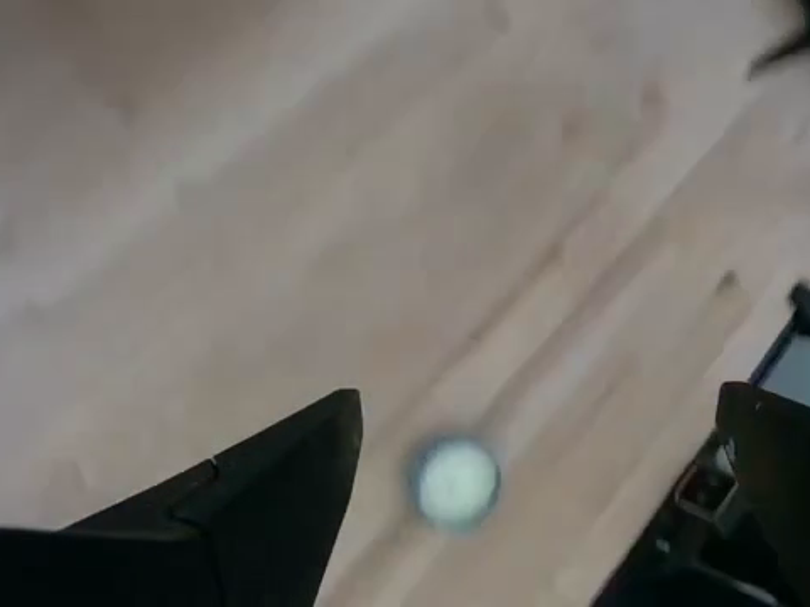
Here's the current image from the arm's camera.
**Planning a pinch grasp on the small patterned candle bowl: how wide is it? No need to be exact.**
The small patterned candle bowl is approximately 6cm in width.

